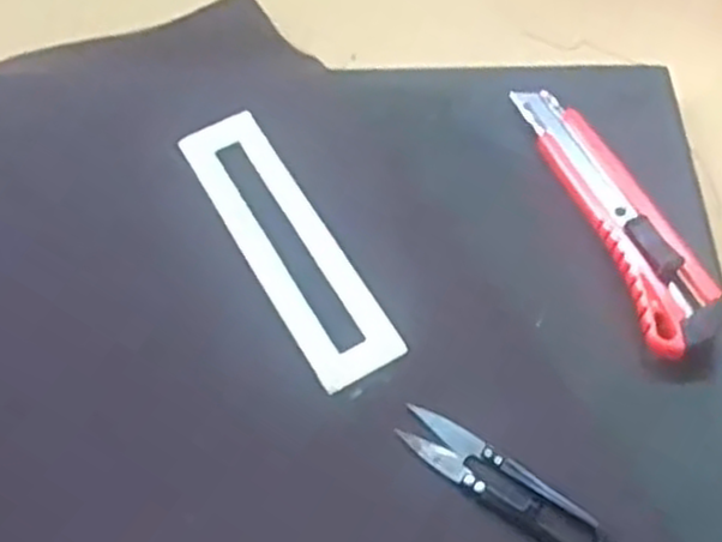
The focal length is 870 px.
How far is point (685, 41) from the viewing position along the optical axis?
528mm

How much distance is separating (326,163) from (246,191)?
44mm

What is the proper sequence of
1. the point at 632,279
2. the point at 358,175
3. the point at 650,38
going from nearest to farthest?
the point at 632,279 → the point at 358,175 → the point at 650,38

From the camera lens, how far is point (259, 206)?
1.407 feet

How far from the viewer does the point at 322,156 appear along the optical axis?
0.446m

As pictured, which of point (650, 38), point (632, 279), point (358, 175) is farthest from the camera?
point (650, 38)

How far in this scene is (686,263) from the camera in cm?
39.3

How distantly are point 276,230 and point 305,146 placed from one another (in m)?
0.054

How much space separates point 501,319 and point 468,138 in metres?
0.100

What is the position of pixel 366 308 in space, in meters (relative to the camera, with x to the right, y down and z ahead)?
(0.002, 0.017, 0.404)

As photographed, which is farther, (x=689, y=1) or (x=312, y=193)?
(x=689, y=1)

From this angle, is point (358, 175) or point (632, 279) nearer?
point (632, 279)

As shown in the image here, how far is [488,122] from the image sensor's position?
17.64 inches

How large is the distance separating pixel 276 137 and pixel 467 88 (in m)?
0.105

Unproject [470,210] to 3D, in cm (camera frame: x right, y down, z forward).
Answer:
(5.4, -3.0, 42.8)

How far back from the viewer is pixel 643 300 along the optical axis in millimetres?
391

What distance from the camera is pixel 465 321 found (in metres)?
0.404

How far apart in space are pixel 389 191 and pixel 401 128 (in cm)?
3.9

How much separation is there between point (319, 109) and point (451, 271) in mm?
118

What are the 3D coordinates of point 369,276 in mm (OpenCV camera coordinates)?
(4, 2, 414)

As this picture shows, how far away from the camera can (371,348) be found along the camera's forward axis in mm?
396

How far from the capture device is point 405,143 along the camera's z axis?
44.9 cm
